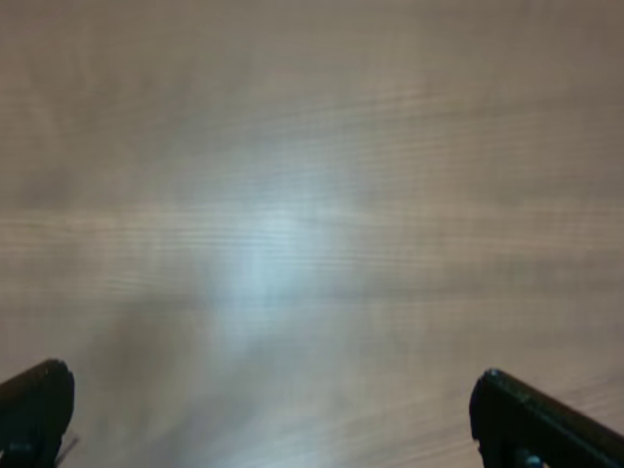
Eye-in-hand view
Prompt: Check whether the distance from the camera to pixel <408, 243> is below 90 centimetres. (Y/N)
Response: Y

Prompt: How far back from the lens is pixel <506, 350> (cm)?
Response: 38.7 centimetres

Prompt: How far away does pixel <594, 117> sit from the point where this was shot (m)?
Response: 0.458 metres

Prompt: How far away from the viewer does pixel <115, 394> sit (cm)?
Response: 30.3 centimetres

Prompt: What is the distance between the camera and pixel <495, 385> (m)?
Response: 0.090 metres

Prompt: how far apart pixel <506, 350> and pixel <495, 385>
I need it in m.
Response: 0.334 metres

